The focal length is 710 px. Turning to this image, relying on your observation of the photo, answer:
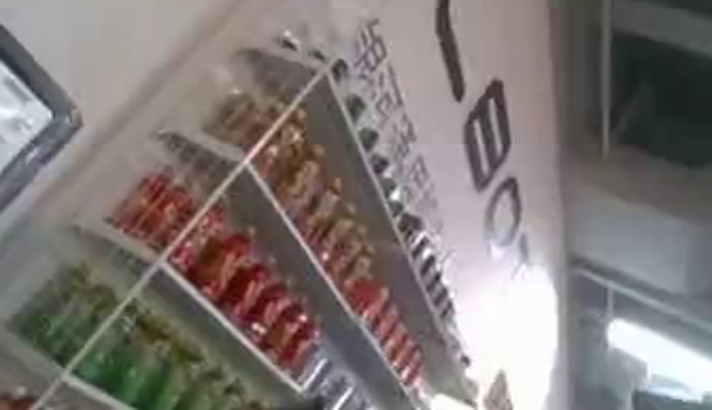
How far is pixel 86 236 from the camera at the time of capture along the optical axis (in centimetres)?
183.3

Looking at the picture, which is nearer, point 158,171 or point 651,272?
point 158,171

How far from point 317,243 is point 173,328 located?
487mm

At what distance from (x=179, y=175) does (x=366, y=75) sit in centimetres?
93.3

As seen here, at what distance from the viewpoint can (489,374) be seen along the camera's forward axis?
204.68 inches

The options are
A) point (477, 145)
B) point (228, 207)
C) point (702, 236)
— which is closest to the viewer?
point (228, 207)

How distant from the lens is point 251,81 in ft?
6.54

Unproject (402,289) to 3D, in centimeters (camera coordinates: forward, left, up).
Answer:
(294.4, -20.2, -35.7)

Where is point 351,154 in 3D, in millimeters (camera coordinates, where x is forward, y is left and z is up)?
(2143, 6, 150)

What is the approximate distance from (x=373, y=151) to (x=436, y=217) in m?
1.42

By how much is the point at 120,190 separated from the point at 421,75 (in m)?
1.44

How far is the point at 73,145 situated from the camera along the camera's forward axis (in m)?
1.80

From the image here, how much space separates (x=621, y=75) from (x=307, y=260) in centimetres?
310.3

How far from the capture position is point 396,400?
3.35 meters

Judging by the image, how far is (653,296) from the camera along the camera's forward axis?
5.60 m

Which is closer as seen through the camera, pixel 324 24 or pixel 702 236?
pixel 324 24

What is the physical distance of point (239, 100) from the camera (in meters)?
1.98

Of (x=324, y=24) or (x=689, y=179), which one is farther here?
(x=689, y=179)

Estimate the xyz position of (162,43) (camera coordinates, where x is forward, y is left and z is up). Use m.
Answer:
(1.885, 0.480, 0.405)

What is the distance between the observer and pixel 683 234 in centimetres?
442.0

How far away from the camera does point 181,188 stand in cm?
190.2

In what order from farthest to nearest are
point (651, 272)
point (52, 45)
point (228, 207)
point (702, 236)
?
point (651, 272) > point (702, 236) > point (228, 207) > point (52, 45)

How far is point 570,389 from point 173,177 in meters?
6.68
